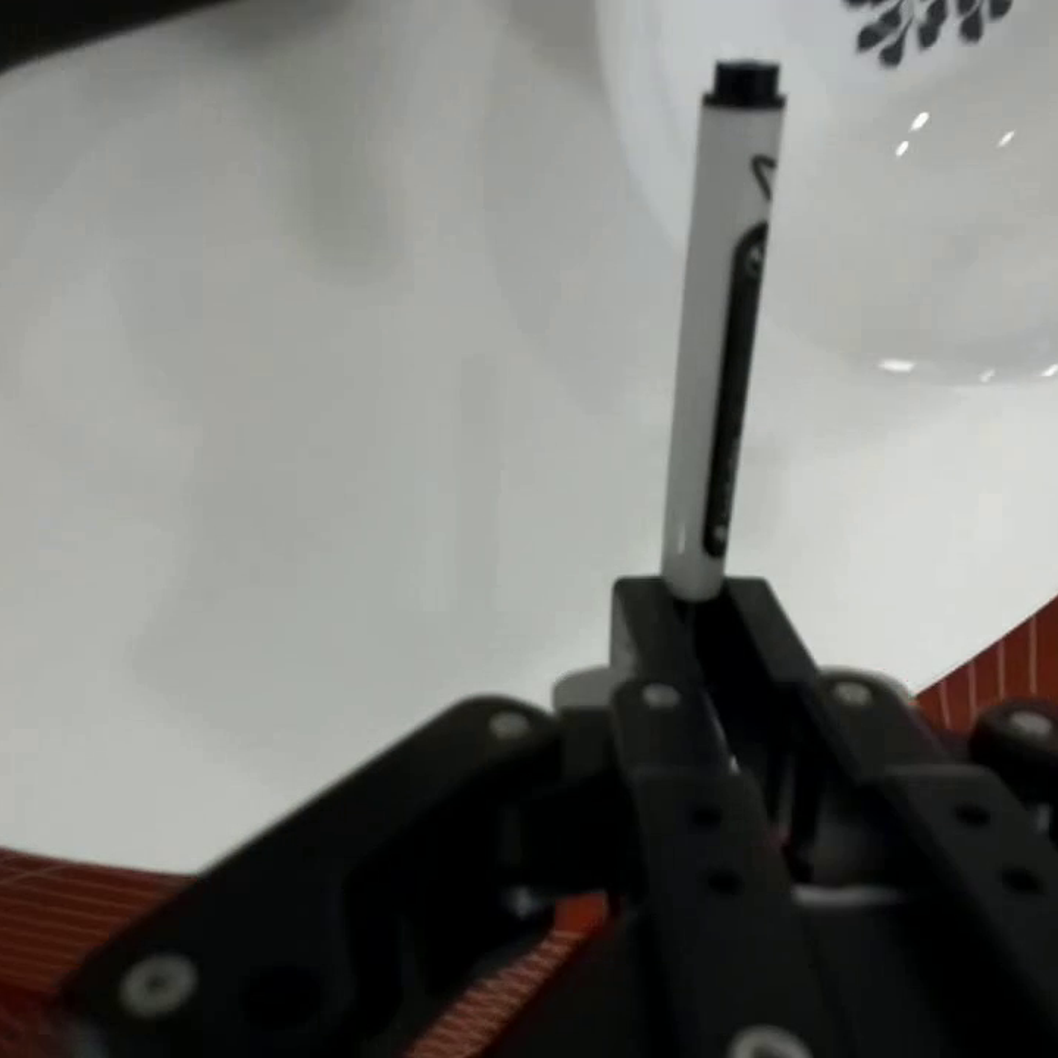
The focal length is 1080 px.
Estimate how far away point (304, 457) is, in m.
0.287
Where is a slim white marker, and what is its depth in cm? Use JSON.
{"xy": [706, 369], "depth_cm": 14.3}
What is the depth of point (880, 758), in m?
0.115
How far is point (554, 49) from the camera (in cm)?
24.0
